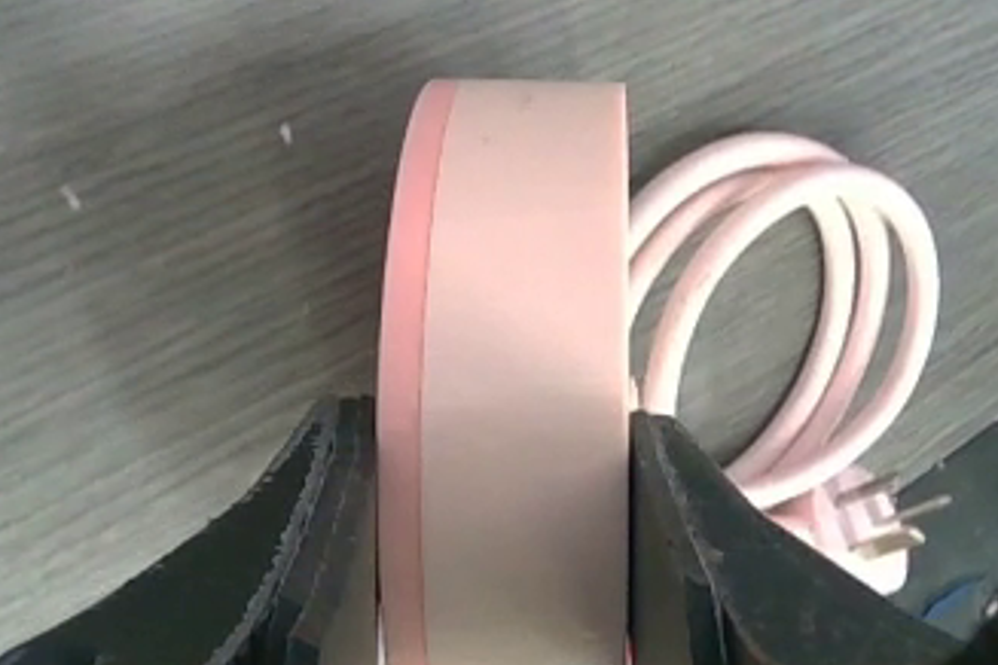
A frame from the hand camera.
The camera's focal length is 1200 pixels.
How far is the pink socket from the end of the gripper fingers? Answer: Roughly 2.5 centimeters.
